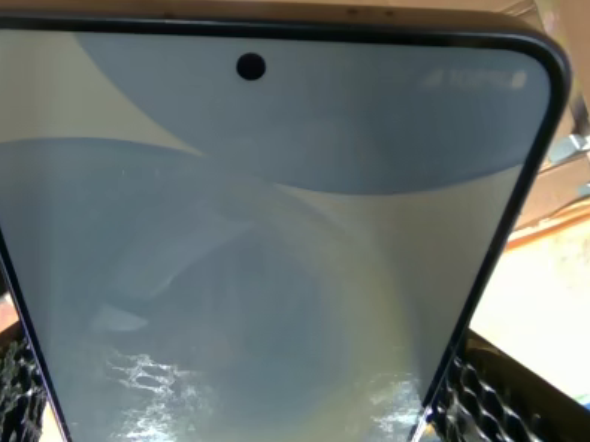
[INFO] gripper-frame vertical shift to the phone near (254, 165): Up: 4.4 centimeters
[INFO] the phone near (254, 165) observed depth: 6.5 centimeters
